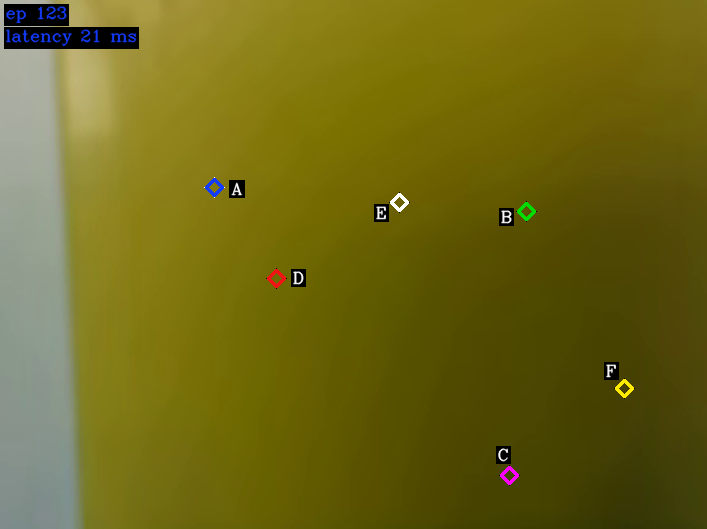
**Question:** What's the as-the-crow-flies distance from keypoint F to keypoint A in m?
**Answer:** 0.029

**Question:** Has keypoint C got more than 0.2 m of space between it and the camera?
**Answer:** No

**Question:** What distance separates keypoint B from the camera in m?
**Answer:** 0.090

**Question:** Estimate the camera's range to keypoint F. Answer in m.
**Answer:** 0.092

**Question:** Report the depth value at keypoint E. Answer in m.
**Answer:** 0.090

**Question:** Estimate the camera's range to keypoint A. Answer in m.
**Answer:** 0.089

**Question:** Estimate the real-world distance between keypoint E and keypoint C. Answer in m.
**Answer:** 0.019

